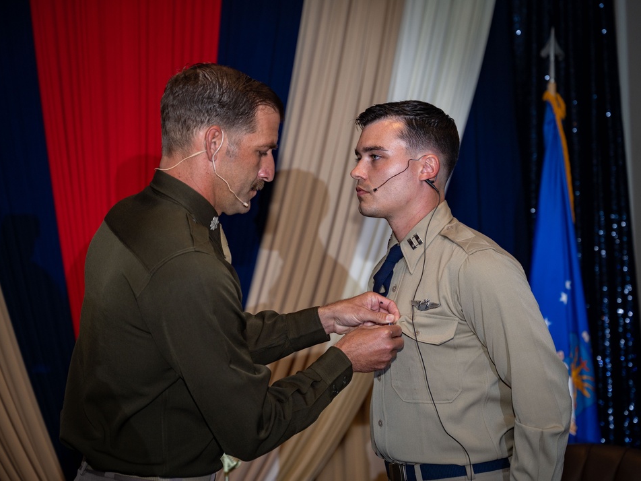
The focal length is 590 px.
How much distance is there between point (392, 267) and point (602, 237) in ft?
6.66

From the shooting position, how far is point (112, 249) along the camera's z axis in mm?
1540

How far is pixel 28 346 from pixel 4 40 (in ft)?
4.89

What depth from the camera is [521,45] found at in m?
3.41

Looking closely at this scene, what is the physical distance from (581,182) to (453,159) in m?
1.79

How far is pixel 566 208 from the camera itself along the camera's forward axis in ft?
11.2

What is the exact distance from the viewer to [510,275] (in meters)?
1.65

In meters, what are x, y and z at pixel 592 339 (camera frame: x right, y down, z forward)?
(1.62, 0.59, 3.48)

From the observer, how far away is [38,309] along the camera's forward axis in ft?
9.39

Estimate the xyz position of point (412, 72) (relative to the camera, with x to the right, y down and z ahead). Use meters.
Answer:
(0.51, -0.93, 3.24)

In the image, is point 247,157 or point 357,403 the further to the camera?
point 357,403

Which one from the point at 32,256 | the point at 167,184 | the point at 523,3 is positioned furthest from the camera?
the point at 523,3

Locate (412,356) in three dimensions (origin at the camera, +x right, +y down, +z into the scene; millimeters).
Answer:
(284, 358, 1814)

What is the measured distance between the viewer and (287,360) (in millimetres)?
3110

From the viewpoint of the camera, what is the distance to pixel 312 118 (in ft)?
10.3

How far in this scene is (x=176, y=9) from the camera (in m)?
2.98

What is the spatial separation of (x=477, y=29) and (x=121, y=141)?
2056 mm

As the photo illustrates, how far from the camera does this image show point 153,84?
116 inches

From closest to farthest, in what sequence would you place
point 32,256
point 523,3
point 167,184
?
point 167,184
point 32,256
point 523,3

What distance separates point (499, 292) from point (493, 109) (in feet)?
6.68

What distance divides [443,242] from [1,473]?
239 cm

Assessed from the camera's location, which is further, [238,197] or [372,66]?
[372,66]

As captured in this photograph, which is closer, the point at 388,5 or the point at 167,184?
the point at 167,184
